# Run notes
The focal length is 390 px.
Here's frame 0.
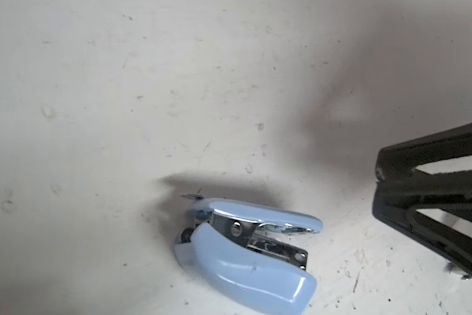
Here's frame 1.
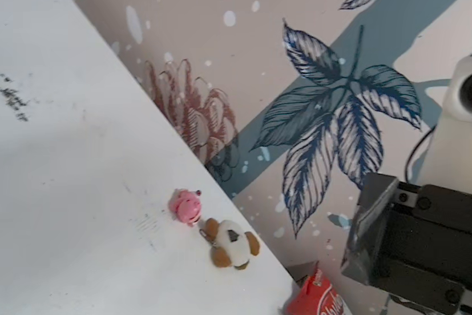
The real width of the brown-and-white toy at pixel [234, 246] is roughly 88mm.
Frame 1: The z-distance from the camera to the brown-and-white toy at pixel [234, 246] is 594mm.
